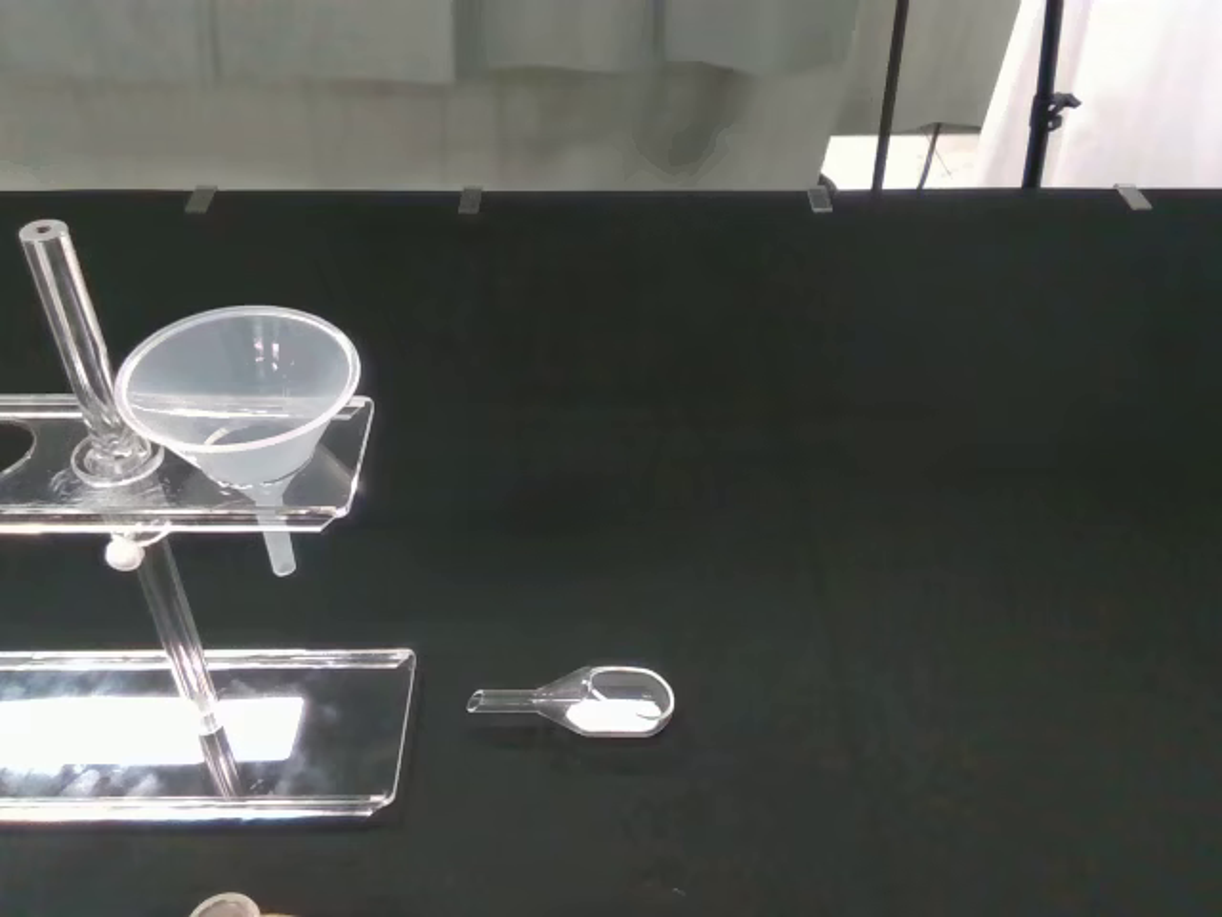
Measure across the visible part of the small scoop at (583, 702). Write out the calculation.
True size ≈ 10.6 cm
Endpoints: (468, 702), (673, 702)
Size in pixels = 673 - 468 = 205 px
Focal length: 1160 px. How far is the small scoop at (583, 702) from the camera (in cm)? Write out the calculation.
Depth = focal length · true size / size in pixels = 1160 · 10.6 / 205 = 60.0 cm
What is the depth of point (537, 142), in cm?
108.5
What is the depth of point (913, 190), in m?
1.063
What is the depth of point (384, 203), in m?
1.023
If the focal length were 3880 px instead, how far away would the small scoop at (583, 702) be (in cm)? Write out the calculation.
Depth = focal length · true size / size in pixels = 3880 · 10.6 / 205 = 200.6 cm
